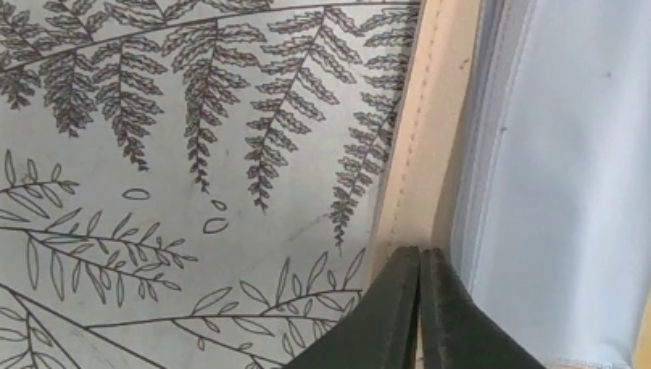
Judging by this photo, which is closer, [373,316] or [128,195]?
[373,316]

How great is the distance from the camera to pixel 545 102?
0.136 meters

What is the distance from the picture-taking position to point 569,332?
0.142 m

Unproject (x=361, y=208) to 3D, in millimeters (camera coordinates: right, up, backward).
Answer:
(8, -5, -152)

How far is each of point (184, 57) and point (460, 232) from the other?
0.222 feet

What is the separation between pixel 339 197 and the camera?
0.498ft

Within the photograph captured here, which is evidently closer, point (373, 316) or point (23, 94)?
point (373, 316)

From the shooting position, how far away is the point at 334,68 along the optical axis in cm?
15.2

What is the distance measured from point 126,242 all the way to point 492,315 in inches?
3.00

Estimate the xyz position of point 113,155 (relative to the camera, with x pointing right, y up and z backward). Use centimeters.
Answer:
(-4.2, 0.6, -14.8)

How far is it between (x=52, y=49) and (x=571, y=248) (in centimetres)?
11.3

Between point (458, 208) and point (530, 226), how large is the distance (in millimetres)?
15

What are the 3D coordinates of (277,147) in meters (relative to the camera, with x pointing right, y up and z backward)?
(-0.009, 0.008, -0.151)

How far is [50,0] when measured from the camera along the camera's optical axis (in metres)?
0.148

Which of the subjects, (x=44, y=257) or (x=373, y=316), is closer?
(x=373, y=316)

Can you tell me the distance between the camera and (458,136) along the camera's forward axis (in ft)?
0.483

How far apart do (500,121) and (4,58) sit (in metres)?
0.099

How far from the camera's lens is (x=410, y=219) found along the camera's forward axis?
15.1 centimetres

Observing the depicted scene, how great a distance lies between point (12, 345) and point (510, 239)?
10.1 centimetres

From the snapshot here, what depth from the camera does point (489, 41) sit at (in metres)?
0.142

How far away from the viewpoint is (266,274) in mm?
151
